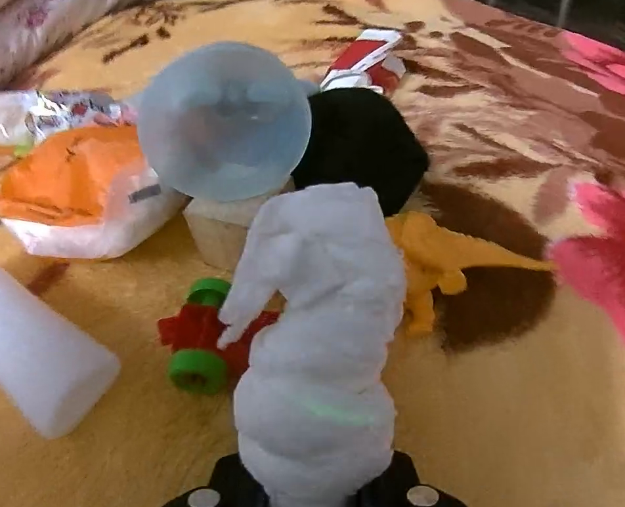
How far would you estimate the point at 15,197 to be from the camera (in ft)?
0.564

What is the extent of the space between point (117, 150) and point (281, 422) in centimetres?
14.9

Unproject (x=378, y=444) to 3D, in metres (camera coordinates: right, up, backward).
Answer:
(0.013, -0.038, -0.073)

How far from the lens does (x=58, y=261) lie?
0.573 ft

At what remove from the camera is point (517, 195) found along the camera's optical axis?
196 mm

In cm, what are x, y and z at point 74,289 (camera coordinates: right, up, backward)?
(-10.8, -1.2, -16.1)

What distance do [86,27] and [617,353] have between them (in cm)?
70.7

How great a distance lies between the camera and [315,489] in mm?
68

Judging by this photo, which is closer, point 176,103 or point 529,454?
point 529,454

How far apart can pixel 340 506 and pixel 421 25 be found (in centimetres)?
43.1

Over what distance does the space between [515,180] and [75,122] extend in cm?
27.5

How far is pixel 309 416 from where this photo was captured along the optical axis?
0.223 feet

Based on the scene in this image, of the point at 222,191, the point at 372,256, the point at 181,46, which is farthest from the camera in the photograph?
the point at 181,46

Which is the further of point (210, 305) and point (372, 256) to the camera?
point (210, 305)

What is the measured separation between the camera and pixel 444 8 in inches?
15.81

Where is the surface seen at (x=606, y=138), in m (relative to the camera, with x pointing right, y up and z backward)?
(0.220, 0.099, -0.240)

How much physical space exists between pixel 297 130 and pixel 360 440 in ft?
0.364

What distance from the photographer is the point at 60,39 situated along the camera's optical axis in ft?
1.470

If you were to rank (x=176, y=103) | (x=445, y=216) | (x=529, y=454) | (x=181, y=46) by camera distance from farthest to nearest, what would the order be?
(x=181, y=46) > (x=445, y=216) > (x=176, y=103) > (x=529, y=454)

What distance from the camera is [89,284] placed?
0.539 feet

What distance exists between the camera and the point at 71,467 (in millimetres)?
101

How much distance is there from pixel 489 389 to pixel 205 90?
5.85 inches

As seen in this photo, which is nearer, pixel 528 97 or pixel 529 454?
pixel 529 454
